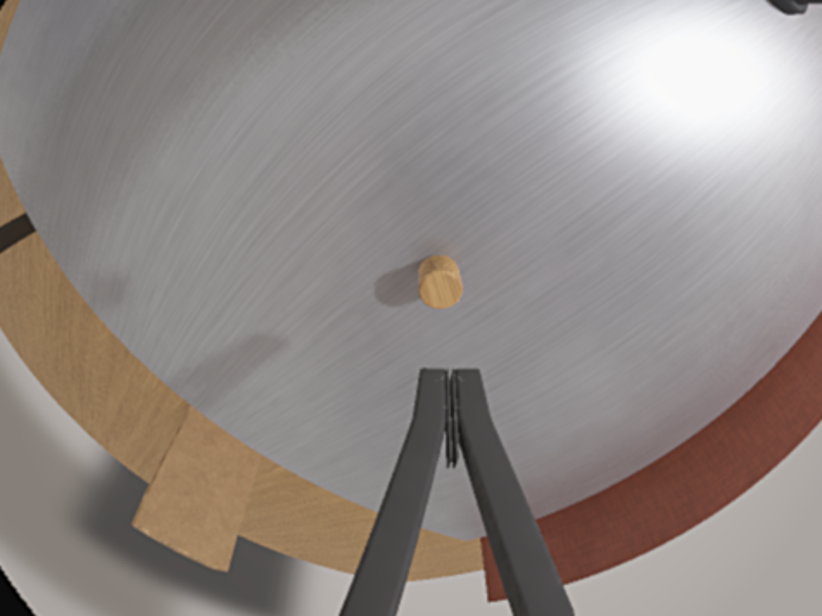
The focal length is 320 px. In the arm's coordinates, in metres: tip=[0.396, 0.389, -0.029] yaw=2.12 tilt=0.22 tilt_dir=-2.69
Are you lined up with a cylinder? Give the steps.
Cylinder: pixel (439, 282)
Spot straight below the gripper: (439, 290)
Gap right in the picture ≈ 0.000 m
Gap up in the picture ≈ 0.005 m
Picture right, in the arm's axes = (cos(yaw), sin(yaw)) = (cos(2.12), sin(2.12)) = (-0.522, 0.853)
Picture up, in the arm's axes = (-sin(yaw), cos(yaw)) = (-0.853, -0.522)
Move = gap right × picture right + gap up × picture up = 0.000 × (-0.522, 0.853) + 0.005 × (-0.853, -0.522) = (-0.004, -0.003) m
Target = tip + move = (0.396, 0.389) + (-0.004, -0.003) = (0.392, 0.386) m
Distance to move = √((-0.004)² + (-0.003)²) = 0.005 m
Lined up (within 0.02 m)? 0.005 < 0.02, so yes
